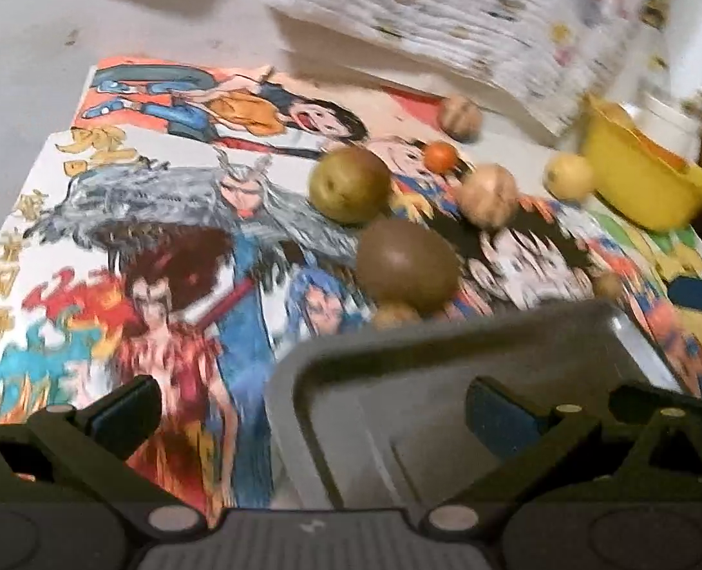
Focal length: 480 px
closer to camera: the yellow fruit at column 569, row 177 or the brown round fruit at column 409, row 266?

the brown round fruit

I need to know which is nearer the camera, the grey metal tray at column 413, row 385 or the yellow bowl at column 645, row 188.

the grey metal tray

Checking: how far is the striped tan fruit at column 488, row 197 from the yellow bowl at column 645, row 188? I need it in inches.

about 10.5 inches

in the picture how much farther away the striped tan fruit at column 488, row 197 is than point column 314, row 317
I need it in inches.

about 4.0 inches

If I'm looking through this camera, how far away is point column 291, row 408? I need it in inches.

about 7.4 inches

